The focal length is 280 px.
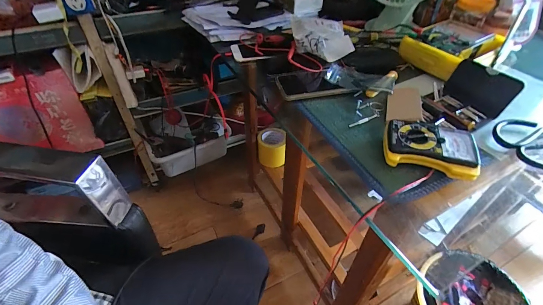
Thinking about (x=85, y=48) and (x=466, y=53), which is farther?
(x=85, y=48)

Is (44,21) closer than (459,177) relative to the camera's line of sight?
No

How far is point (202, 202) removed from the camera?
1136mm

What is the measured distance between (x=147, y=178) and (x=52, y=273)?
0.85 meters

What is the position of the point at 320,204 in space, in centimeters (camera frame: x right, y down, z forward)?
(17.7, 18.6, 102.0)

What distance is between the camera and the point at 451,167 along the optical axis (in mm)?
363

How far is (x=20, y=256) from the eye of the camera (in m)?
0.33

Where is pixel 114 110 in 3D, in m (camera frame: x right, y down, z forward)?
(-0.495, -0.134, 0.891)

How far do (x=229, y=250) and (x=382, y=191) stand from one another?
0.32m

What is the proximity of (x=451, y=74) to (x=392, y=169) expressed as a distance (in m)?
0.27

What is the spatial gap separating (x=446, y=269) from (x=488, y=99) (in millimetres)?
492

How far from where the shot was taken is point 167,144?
3.455 ft

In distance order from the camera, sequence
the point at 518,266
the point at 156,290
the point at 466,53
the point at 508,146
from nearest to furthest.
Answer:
the point at 508,146 → the point at 156,290 → the point at 466,53 → the point at 518,266

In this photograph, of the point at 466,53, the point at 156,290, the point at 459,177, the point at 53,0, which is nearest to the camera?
the point at 459,177

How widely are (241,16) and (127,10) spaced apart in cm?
35.3

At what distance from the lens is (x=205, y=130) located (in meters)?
1.13

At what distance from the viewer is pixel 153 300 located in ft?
1.52

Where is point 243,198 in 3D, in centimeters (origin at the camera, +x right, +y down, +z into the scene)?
(-11.6, 18.7, 115.6)

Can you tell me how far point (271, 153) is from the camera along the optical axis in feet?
3.33

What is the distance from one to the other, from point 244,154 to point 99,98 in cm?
62.1

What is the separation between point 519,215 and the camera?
1121mm

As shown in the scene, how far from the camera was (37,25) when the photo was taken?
645 millimetres

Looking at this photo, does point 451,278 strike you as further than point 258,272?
Yes
